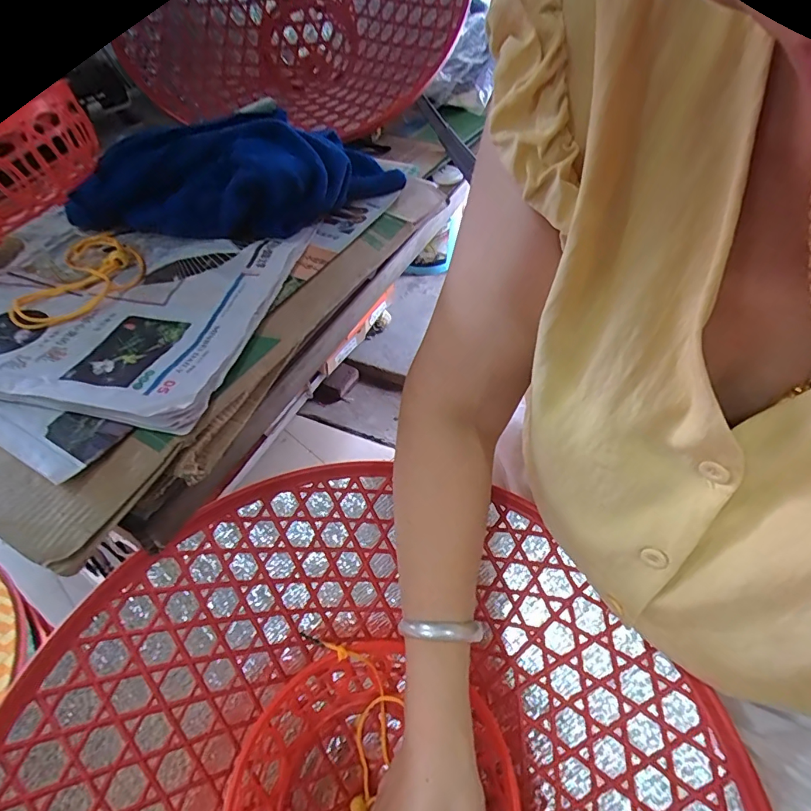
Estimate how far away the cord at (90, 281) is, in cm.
34.9
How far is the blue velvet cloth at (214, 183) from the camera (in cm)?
39.8
